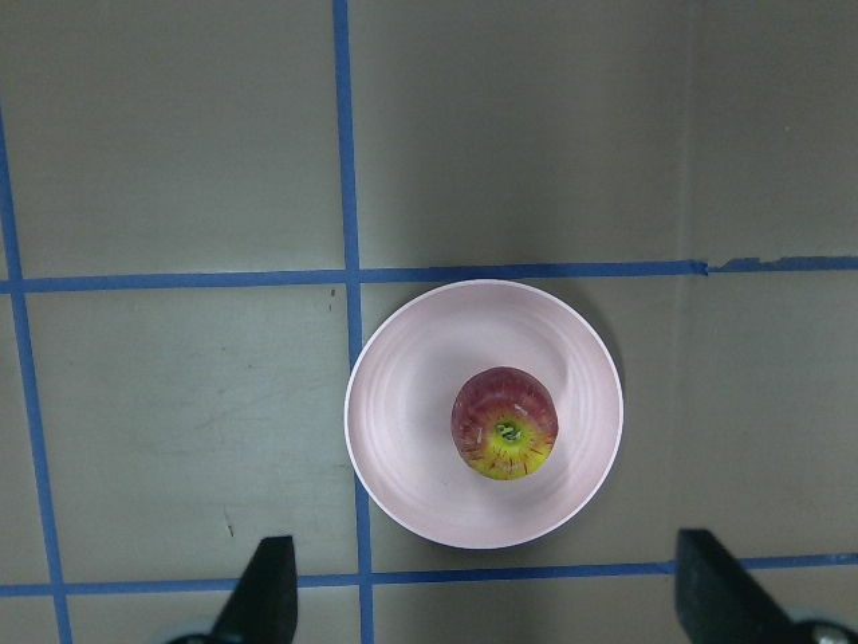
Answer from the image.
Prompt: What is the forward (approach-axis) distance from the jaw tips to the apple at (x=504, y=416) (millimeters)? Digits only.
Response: 237

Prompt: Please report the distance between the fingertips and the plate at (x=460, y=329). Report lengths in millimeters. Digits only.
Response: 299

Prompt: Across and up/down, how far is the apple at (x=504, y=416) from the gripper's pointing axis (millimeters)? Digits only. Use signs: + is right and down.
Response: (34, 27)

